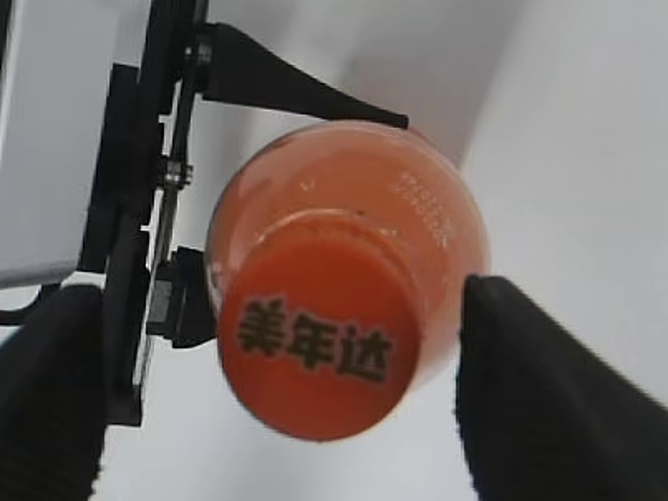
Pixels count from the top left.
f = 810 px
- What side-to-side motion aligns the claw with the orange cap?
- Something like 0.4 centimetres to the right.
- What do the fingertips have to move, sideways, up/down and forward/back, to reach the bottle?
- 0.9 centimetres to the right, 1.8 centimetres up and 0.0 centimetres back in the hand's frame.
